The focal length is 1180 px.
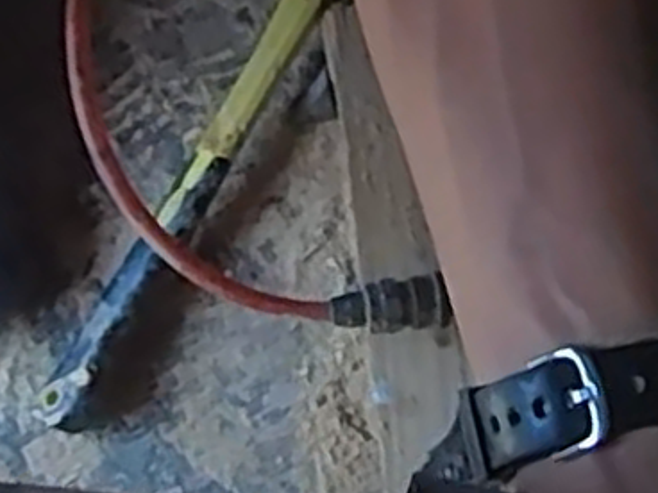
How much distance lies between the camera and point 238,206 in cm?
58.1

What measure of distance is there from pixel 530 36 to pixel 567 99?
0.058 ft

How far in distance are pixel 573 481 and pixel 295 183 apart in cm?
34.0

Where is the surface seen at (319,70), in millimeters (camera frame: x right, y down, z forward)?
(-3, -84, 584)

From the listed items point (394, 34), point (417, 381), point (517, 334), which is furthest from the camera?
point (417, 381)

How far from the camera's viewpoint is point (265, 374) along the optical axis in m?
0.562

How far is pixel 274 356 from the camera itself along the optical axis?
56.3cm

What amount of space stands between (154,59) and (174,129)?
0.120 ft

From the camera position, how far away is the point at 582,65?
278mm

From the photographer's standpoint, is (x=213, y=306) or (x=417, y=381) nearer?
(x=417, y=381)

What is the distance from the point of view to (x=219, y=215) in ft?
1.902

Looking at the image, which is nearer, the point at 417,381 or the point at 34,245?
the point at 417,381

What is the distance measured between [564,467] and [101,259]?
36.3 cm

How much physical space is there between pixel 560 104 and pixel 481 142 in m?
0.021

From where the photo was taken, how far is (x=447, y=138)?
288 mm

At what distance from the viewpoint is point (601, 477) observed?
254 mm

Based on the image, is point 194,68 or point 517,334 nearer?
point 517,334

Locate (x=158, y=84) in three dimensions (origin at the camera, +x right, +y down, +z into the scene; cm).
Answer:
(-8.0, -7.7, 60.3)

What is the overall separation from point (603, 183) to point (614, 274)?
0.022 metres

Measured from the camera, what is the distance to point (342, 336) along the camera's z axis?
55.9cm

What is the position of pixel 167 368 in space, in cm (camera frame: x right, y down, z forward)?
(-7.3, 5.7, 56.5)

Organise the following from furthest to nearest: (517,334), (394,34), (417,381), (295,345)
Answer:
(295,345)
(417,381)
(394,34)
(517,334)

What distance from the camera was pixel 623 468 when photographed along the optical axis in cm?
25.1
